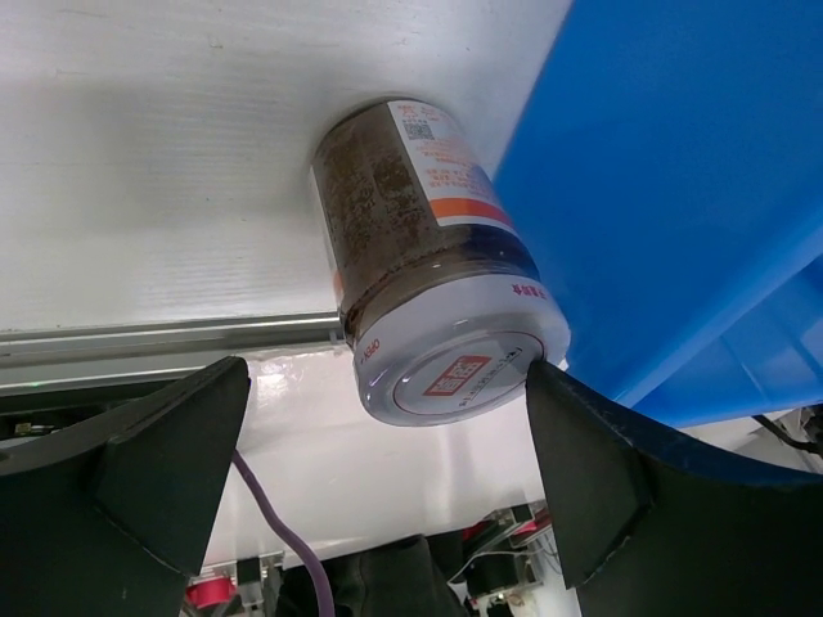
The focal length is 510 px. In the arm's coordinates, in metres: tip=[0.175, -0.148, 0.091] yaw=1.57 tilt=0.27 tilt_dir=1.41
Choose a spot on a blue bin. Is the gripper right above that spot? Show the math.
Blue bin: at (659, 180)
Spot straight below the gripper: (383, 370)
Gap right in the picture ≈ 0.075 m
Gap up in the picture ≈ 0.048 m
Picture right, in the arm's axes = (cos(yaw), sin(yaw)) = (cos(1.57), sin(1.57)) = (0.001, 1.000)
Picture up, in the arm's axes = (-sin(yaw), cos(yaw)) = (-1.000, 0.001)
Move = gap right · picture right + gap up · picture up = 0.075 · (0.001, 1.000) + 0.048 · (-1.000, 0.001) = (-0.048, 0.075) m
New position = tip + move = (0.175, -0.148) + (-0.048, 0.075) = (0.127, -0.073) m
Distance to move = √((-0.048)² + 0.075²) = 0.089 m
Lined up (within 0.02 m)? 0.089 ≥ 0.02, so no
